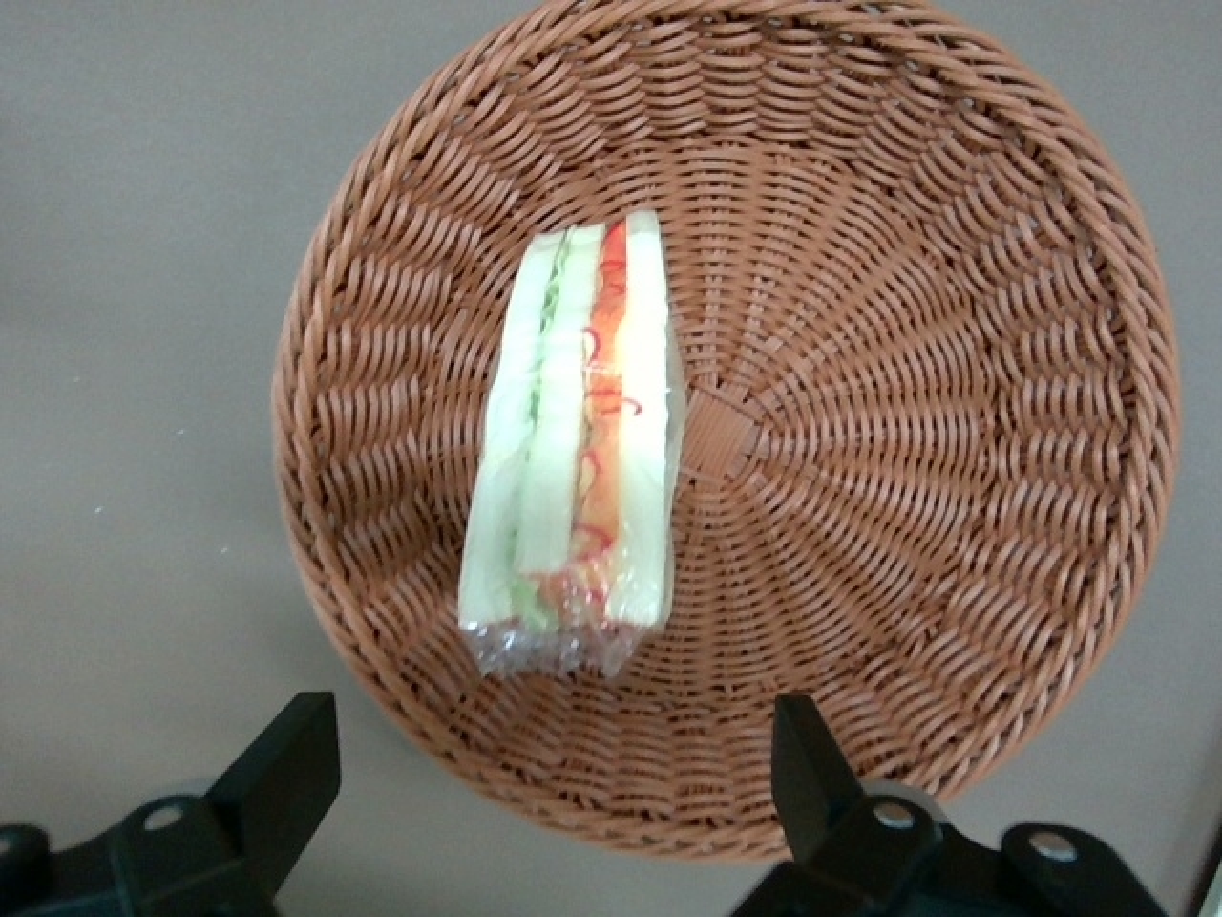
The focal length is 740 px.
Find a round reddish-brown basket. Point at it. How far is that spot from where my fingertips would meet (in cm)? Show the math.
Where the fingertips would meet: at (561, 705), depth: about 16.3 cm
Round reddish-brown basket: at (923, 323), depth: about 27.1 cm
Forward = object depth - fingertip depth = 27.1 - 16.3 = 10.8 cm
Right of the fingertips: about 12.5 cm
Down from the fingertips: about -10.5 cm
Straight-line distance = sqrt(forward^2 + right^2 + down^2) = sqrt(10.8^2 + 12.5^2 + (-10.5)^2) = 19.6 cm
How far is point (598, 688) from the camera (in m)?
0.29
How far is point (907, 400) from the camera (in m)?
0.27
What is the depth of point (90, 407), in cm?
29.4
